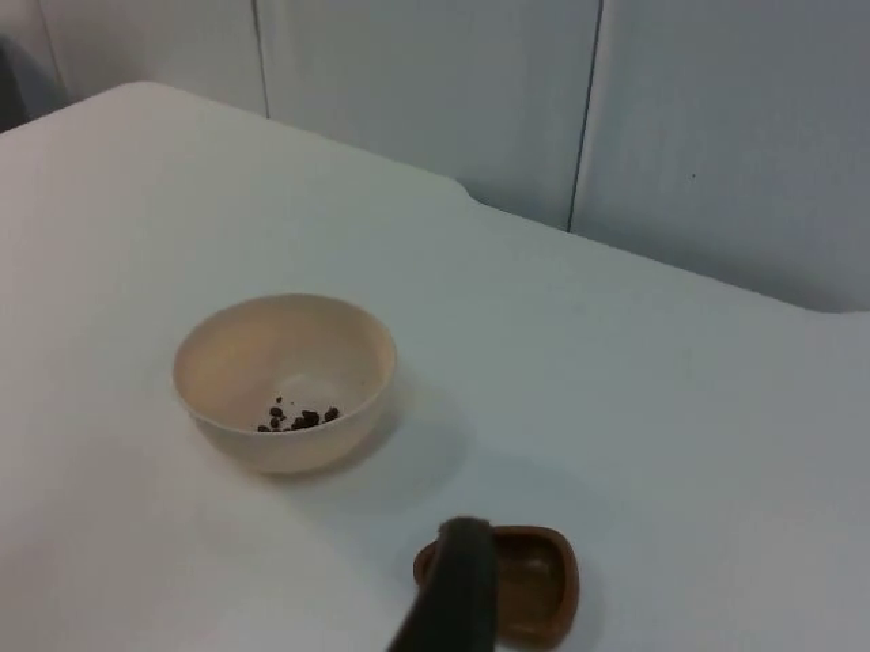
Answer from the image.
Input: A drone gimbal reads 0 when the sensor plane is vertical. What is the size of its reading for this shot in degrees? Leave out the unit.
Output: 38
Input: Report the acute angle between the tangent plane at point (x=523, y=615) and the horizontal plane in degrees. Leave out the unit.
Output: 30
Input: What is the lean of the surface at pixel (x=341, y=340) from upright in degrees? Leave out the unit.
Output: 16
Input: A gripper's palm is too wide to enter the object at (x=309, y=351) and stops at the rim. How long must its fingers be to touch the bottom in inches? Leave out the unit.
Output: 2.6
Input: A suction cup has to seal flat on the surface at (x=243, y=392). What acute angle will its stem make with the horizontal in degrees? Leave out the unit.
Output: 40
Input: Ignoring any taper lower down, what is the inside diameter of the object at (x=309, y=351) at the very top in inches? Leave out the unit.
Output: 5.3
